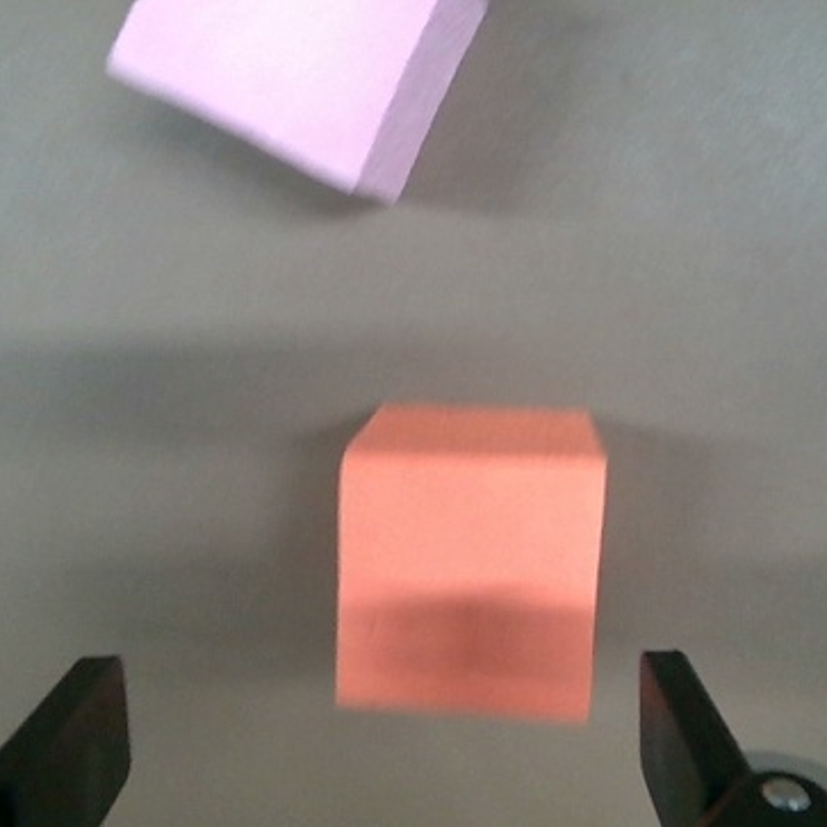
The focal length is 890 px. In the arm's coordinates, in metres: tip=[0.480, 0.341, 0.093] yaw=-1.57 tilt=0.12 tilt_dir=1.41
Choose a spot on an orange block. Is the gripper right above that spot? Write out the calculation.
Orange block: pixel (472, 559)
Spot straight below the gripper: (414, 589)
Error right in the image ~ 0.013 m
Error up in the image ~ 0.008 m
Image right, in the arm's axes = (cos(yaw), sin(yaw)) = (cos(-1.57), sin(-1.57)) = (0.001, -1.000)
Image up, in the arm's axes = (-sin(yaw), cos(yaw)) = (1.000, 0.001)
Move = error right * image right + error up * image up = 0.013 * (0.001, -1.000) + 0.008 * (1.000, 0.001) = (0.008, -0.013) m
New position = tip + move = (0.480, 0.341) + (0.008, -0.013) = (0.488, 0.328) m
Length of the move = sqrt(0.008**2 + (-0.013)**2) = 0.015 m
Lined up (within 0.02 m)? 0.015 < 0.02, so yes
